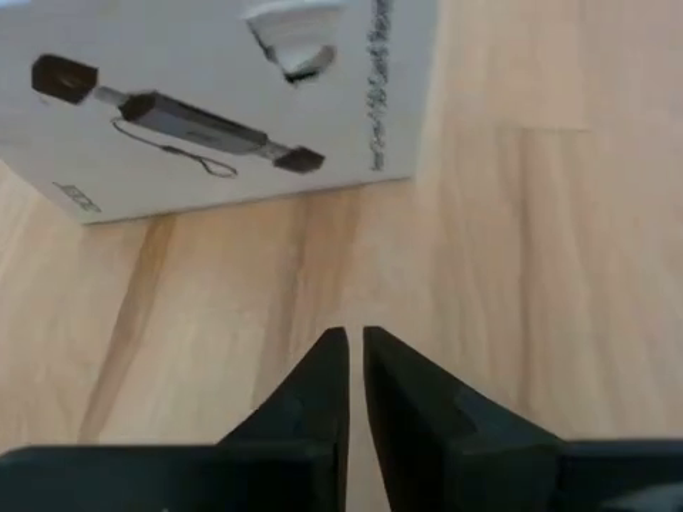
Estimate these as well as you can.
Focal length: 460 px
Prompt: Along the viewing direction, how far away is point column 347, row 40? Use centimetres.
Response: about 9.9 centimetres

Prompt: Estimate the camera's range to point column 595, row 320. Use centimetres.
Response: about 12.8 centimetres

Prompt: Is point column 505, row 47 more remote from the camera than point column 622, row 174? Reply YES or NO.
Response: YES

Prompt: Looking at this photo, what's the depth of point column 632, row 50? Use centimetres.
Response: about 16.8 centimetres

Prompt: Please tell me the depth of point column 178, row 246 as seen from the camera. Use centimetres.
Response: about 14.5 centimetres

